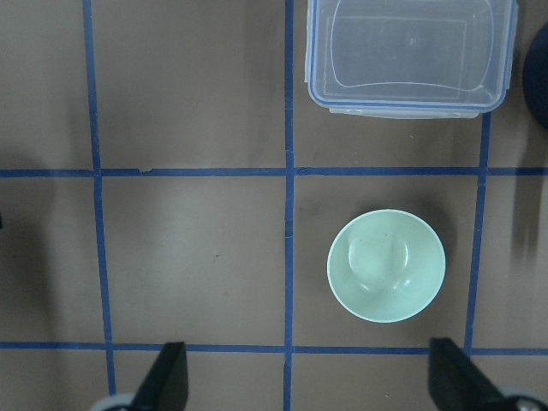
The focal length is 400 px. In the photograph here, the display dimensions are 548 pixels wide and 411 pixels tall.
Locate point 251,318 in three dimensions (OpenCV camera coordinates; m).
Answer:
(-0.033, 0.151, 0.534)

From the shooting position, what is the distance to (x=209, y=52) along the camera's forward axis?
1.583 ft

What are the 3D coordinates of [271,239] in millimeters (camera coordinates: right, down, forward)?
(-5, 44, 516)

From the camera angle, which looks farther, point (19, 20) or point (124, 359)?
point (124, 359)

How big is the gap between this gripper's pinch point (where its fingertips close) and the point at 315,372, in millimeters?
421

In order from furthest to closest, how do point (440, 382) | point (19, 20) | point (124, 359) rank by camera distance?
1. point (124, 359)
2. point (19, 20)
3. point (440, 382)

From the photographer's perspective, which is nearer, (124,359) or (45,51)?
(45,51)

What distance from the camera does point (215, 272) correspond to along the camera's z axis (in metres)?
0.526

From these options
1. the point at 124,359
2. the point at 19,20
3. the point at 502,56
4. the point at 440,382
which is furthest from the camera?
the point at 124,359

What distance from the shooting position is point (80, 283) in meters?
0.536

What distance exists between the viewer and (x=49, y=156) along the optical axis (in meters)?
0.509

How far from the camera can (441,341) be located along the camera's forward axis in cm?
13.9

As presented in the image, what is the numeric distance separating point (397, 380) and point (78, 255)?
461 mm

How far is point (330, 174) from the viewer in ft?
1.641

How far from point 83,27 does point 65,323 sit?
0.388m

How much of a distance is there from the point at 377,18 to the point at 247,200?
25.3 cm

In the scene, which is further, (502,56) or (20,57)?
(20,57)

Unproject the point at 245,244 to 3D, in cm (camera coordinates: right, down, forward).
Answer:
(-4.0, 5.1, 51.9)

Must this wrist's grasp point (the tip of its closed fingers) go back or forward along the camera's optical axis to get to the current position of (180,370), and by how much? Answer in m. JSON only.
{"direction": "back", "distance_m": 0.024}

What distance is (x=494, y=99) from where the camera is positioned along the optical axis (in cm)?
40.7

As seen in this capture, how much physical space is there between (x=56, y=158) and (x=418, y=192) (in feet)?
1.512

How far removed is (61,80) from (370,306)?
0.472 m

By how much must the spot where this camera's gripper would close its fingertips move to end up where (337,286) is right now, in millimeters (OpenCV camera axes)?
(62, 38, 313)

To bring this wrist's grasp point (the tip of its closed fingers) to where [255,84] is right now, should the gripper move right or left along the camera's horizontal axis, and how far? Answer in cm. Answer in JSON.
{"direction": "left", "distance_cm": 3.6}

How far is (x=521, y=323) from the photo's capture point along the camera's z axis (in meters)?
0.520

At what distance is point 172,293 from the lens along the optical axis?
0.533 meters

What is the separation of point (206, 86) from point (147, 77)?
7.4 cm
